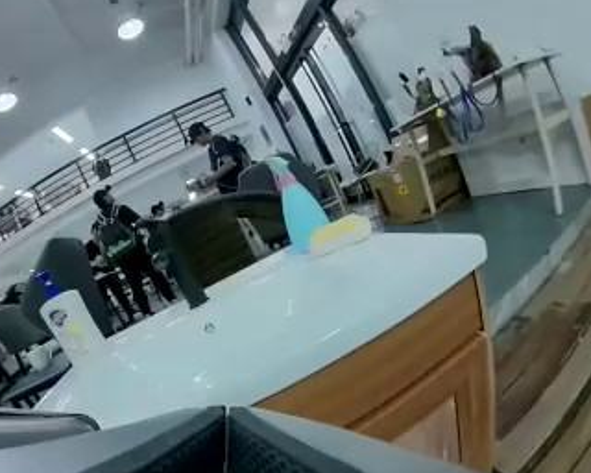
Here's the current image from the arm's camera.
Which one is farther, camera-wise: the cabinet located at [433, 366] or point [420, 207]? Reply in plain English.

Of the cabinet located at [433, 366] and point [420, 207], the one with the larger depth is point [420, 207].

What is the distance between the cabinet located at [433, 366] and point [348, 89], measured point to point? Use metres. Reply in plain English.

As the crow flies, the cabinet located at [433, 366] to point [348, 89] is 3.99 m.

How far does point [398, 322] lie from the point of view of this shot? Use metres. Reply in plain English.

Relative to the camera, point [398, 322] sits at a depth of 0.23 m.

